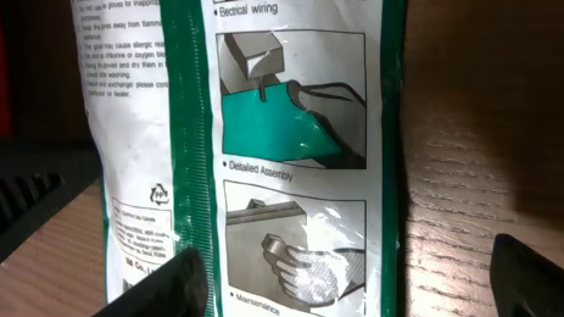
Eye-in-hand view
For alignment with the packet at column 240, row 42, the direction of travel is left.
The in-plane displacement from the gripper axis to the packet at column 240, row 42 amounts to 3 cm left and 5 cm up.
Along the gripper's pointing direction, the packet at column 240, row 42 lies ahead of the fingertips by 4 cm.
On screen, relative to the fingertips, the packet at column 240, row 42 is higher.
